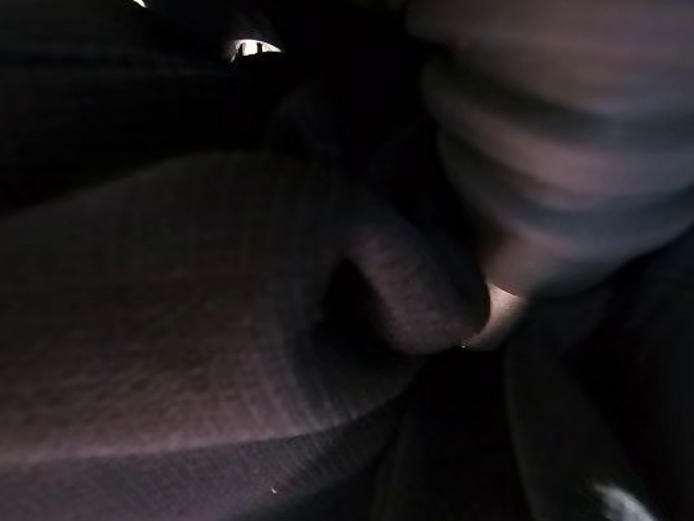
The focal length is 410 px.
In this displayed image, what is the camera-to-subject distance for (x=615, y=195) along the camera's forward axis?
0.178 ft

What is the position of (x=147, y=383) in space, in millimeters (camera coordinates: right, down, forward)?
(-21, 13, 43)

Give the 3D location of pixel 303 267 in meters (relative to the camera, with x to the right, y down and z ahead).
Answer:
(-0.005, 0.001, 0.047)

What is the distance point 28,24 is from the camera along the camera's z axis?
6.8 centimetres

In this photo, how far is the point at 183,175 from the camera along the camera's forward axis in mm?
50

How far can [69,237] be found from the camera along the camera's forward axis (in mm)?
45

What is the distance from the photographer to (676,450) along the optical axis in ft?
0.19

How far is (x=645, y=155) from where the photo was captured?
0.166 feet

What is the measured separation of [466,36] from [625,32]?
17 millimetres

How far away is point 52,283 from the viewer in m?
0.04

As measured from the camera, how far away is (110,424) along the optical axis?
42 millimetres

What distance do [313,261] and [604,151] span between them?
0.122 feet

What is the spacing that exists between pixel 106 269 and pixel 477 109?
0.05 metres

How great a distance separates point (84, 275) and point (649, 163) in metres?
0.07

